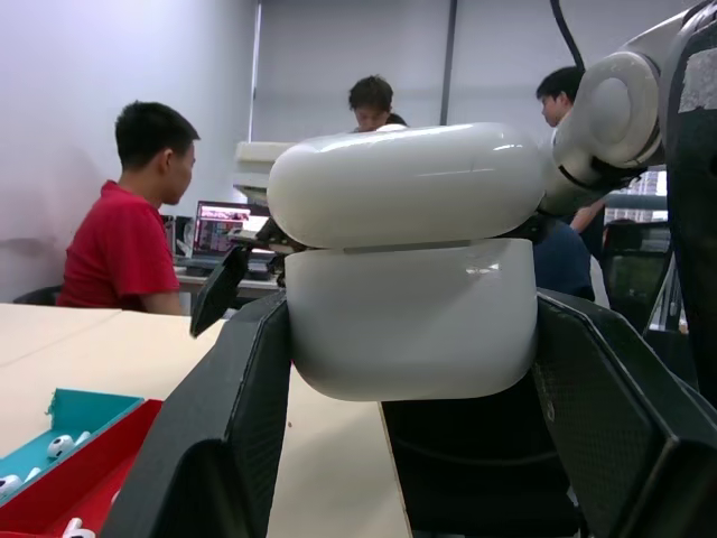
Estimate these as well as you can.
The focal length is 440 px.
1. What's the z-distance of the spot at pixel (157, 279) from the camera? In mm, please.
955 millimetres
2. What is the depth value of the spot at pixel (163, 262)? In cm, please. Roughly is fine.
97 centimetres
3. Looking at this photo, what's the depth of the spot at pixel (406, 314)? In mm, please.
87 millimetres
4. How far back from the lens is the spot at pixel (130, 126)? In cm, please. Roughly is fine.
100 centimetres
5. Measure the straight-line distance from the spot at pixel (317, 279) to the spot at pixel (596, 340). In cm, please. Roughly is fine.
5 centimetres
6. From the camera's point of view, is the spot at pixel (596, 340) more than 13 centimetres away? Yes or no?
No
